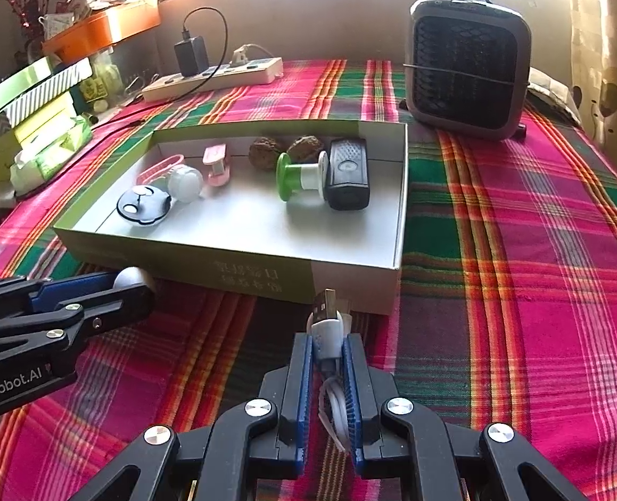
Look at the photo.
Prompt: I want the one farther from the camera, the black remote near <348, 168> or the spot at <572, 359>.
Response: Looks like the black remote near <348, 168>.

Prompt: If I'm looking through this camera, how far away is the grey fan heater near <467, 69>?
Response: Approximately 226 millimetres.

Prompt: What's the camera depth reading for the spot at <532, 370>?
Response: It's 121 millimetres away.

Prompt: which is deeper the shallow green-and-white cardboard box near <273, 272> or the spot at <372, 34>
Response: The spot at <372, 34>, I'd say.

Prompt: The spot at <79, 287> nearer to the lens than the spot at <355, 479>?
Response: No.

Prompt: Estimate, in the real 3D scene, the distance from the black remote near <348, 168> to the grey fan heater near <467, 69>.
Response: Estimated: 151 millimetres.

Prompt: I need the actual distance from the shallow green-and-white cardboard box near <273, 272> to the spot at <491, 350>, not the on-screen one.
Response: About 111 millimetres.

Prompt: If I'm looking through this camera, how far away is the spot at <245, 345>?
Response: That's 154 millimetres.

